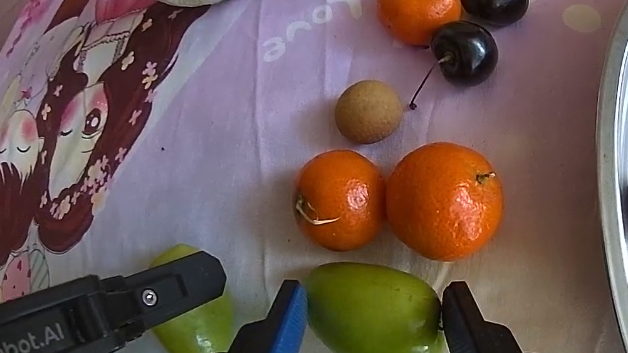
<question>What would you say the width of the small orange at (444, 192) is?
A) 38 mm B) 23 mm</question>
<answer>A</answer>
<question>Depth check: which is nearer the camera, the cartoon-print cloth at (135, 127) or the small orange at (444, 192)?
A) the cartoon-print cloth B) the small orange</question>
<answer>B</answer>
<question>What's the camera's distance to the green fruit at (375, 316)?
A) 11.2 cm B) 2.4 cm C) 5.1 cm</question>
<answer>A</answer>
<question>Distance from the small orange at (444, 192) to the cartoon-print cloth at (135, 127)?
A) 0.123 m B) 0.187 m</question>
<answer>B</answer>
